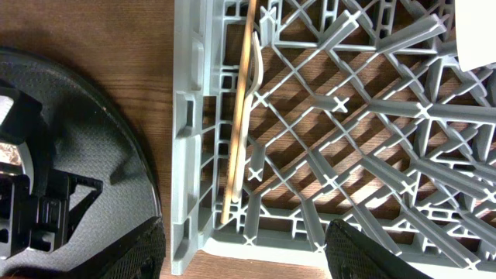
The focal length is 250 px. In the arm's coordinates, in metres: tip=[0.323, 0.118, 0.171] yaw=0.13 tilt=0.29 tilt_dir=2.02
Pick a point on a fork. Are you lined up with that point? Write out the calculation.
Fork: pixel (240, 161)
Where the gripper would land: (257, 167)
Error right in the picture ≈ -0.018 m
Error up in the picture ≈ -0.010 m (as if seen from straight overhead; perspective puts the point's pixel above the landing spot)
Picture right, in the arm's axes = (cos(yaw), sin(yaw)) = (cos(0.13), sin(0.13)) = (0.992, 0.130)
Picture up, in the arm's axes = (-sin(yaw), cos(yaw)) = (-0.130, 0.992)
Move = error right × picture right + error up × picture up = -0.018 × (0.992, 0.130) + (-0.010) × (-0.130, 0.992) = (-0.017, -0.012) m
New position = tip + move = (0.323, 0.118) + (-0.017, -0.012) = (0.306, 0.106) m
Length of the move = √((-0.017)² + (-0.012)²) = 0.021 m
Lined up (within 0.02 m)? 0.021 ≥ 0.02, so no
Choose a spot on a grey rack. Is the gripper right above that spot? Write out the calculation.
Grey rack: pixel (186, 116)
Where the gripper would land: (257, 167)
Error right in the picture ≈ -0.054 m
Error up in the picture ≈ 0.035 m
Picture right, in the arm's axes = (cos(yaw), sin(yaw)) = (cos(0.13), sin(0.13)) = (0.992, 0.130)
Picture up, in the arm's axes = (-sin(yaw), cos(yaw)) = (-0.130, 0.992)
Move = error right × picture right + error up × picture up = -0.054 × (0.992, 0.130) + 0.035 × (-0.130, 0.992) = (-0.058, 0.028) m
New position = tip + move = (0.323, 0.118) + (-0.058, 0.028) = (0.265, 0.146) m
Length of the move = √((-0.058)² + 0.028²) = 0.064 m
Lined up (within 0.02 m)? 0.064 ≥ 0.02, so no
